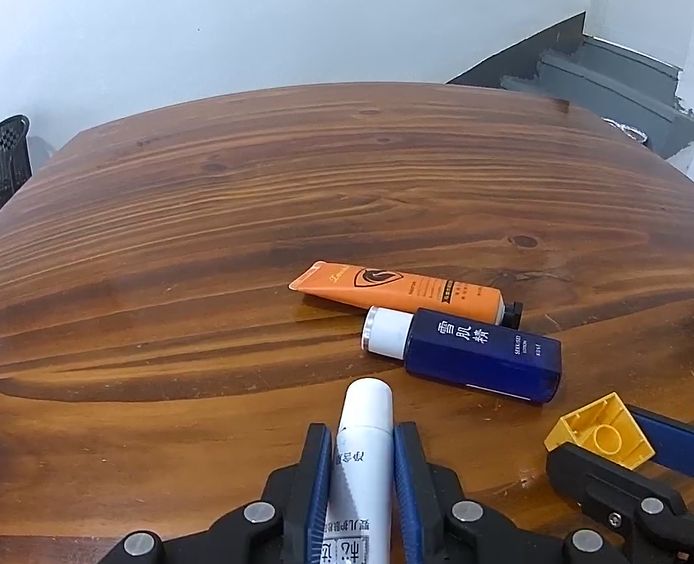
1. closer one? the white tube at column 361, row 484 / the spot at pixel column 170, row 188
the white tube at column 361, row 484
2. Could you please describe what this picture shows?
A robotic gripper holds a white tube over a wooden table where an orange tube and a dark blue bottle lie, while a second gripper at the right holds a yellow block.
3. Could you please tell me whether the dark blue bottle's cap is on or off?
The cap is on the bottle.
4. I need the actual distance from the block at column 604, row 430 to the white tube at column 361, row 484, not the on-screen one.
9.6 centimeters
